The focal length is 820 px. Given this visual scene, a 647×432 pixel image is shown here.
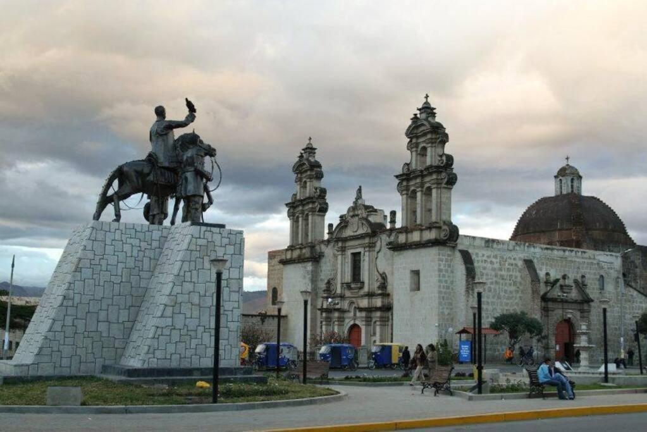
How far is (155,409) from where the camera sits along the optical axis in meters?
15.0

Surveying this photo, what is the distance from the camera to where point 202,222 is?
2142cm

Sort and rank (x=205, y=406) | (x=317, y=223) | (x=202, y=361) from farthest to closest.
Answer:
(x=317, y=223)
(x=202, y=361)
(x=205, y=406)

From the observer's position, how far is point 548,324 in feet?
149

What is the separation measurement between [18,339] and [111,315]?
4196cm

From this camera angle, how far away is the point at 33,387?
18.1 metres

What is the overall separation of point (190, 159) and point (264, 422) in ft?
33.1

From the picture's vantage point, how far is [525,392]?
20.2 metres

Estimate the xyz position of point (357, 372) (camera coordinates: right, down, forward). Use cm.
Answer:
(159, 725, 3806)

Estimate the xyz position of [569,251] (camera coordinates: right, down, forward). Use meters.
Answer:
(14.45, 2.08, 48.12)

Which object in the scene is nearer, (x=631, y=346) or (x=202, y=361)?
(x=202, y=361)

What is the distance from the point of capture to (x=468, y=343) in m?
40.5

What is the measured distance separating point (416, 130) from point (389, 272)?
821cm

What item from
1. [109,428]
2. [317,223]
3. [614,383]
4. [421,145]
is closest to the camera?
[109,428]

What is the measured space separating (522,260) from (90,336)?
30.5 metres

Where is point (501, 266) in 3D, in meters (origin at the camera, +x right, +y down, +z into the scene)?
(9.76, 2.77, 44.88)

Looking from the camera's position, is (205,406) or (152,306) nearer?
(205,406)

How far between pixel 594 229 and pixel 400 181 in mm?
16979

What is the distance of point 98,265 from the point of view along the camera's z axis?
21016mm

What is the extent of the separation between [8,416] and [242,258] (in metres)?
8.50

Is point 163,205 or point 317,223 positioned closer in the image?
point 163,205

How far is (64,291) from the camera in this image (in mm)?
20422

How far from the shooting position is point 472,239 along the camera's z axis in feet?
144
